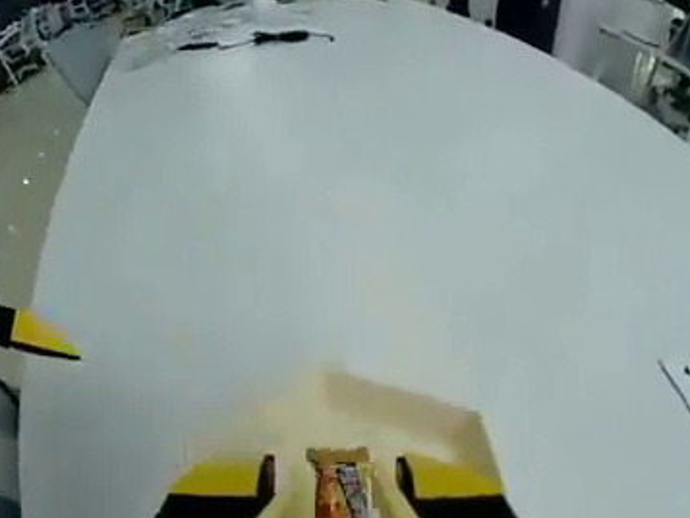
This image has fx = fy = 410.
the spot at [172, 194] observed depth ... 47 centimeters
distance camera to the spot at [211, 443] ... 26 centimeters
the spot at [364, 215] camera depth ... 44 centimeters
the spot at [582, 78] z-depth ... 85 centimeters
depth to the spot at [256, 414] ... 28 centimeters
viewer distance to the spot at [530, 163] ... 52 centimeters
